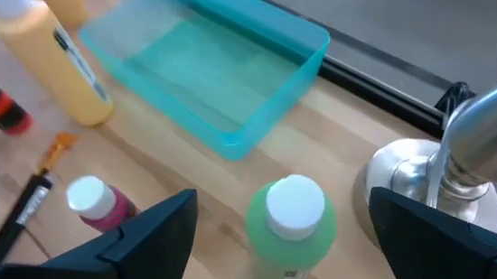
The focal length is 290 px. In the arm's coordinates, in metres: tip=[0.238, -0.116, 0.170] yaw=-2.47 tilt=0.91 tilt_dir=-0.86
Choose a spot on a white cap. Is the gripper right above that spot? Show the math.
White cap: at (294, 208)
Spot straight below the gripper: (288, 223)
Error right in the picture ≈ 0.003 m
Error up in the picture ≈ 0.007 m
Picture right, in the arm's axes = (cos(yaw), sin(yaw)) = (cos(-2.47), sin(-2.47)) = (-0.783, -0.622)
Picture up, in the arm's axes = (-sin(yaw), cos(yaw)) = (0.622, -0.783)
Move = error right · picture right + error up · picture up = 0.003 · (-0.783, -0.622) + 0.007 · (0.622, -0.783) = (0.002, -0.007) m
Target = tip + move = (0.238, -0.116) + (0.002, -0.007) = (0.240, -0.123) m
Length of the move = √(0.002² + (-0.007)²) = 0.007 m
Lined up (within 0.02 m)? 0.007 < 0.02, so yes
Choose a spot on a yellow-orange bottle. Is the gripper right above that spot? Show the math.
Yellow-orange bottle: at (53, 55)
Spot straight below the gripper: (288, 223)
Error right in the picture ≈ -0.208 m
Error up in the picture ≈ 0.176 m
Picture right, in the arm's axes = (cos(yaw), sin(yaw)) = (cos(-2.47), sin(-2.47)) = (-0.783, -0.622)
Picture up, in the arm's axes = (-sin(yaw), cos(yaw)) = (0.622, -0.783)
Move = error right · picture right + error up · picture up = -0.208 · (-0.783, -0.622) + 0.176 · (0.622, -0.783) = (0.272, -0.008) m
Target = tip + move = (0.238, -0.116) + (0.272, -0.008) = (0.510, -0.124) m
Length of the move = √(0.272² + (-0.008)²) = 0.272 m
Lined up (within 0.02 m)? 0.272 ≥ 0.02, so no
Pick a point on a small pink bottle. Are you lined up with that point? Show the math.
Small pink bottle: at (98, 202)
Spot straight below the gripper: (288, 223)
Error right in the picture ≈ -0.129 m
Error up in the picture ≈ 0.034 m
Picture right, in the arm's axes = (cos(yaw), sin(yaw)) = (cos(-2.47), sin(-2.47)) = (-0.783, -0.622)
Picture up, in the arm's axes = (-sin(yaw), cos(yaw)) = (0.622, -0.783)
Move = error right · picture right + error up · picture up = -0.129 · (-0.783, -0.622) + 0.034 · (0.622, -0.783) = (0.122, 0.054) m
Target = tip + move = (0.238, -0.116) + (0.122, 0.054) = (0.360, -0.062) m
Length of the move = √(0.122² + 0.054²) = 0.133 m
Lined up (within 0.02 m)? 0.133 ≥ 0.02, so no
